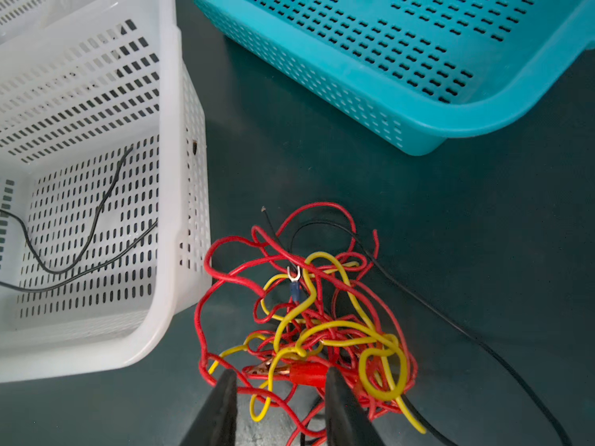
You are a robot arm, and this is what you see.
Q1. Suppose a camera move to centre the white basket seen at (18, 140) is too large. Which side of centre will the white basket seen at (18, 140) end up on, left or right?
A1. right

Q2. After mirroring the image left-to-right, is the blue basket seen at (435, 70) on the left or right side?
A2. left

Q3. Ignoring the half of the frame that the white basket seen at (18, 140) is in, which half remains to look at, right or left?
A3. right

